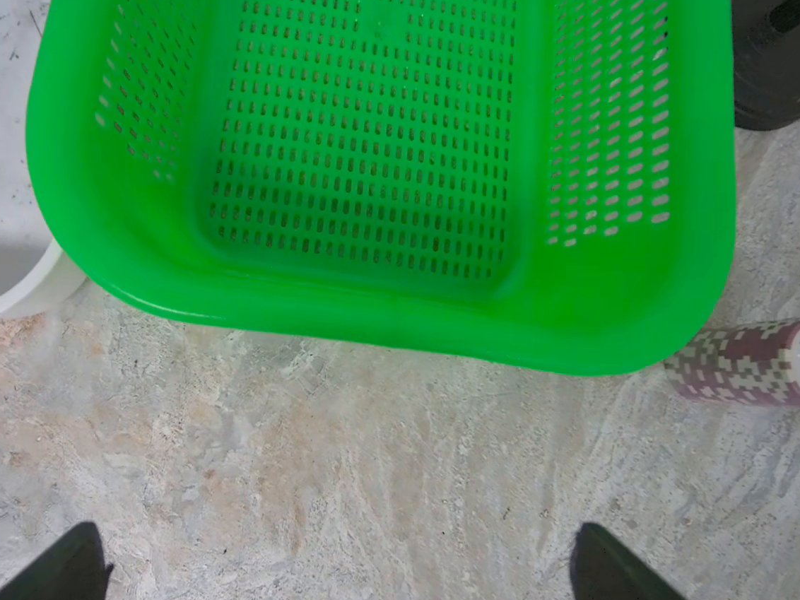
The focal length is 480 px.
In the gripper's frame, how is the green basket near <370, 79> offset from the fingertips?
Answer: right by 0.8 inches; up by 2.3 inches; forward by 9.3 inches
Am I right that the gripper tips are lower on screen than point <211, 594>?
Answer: nope
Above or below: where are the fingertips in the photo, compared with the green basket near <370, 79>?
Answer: below
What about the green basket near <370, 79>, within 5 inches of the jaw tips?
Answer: nope
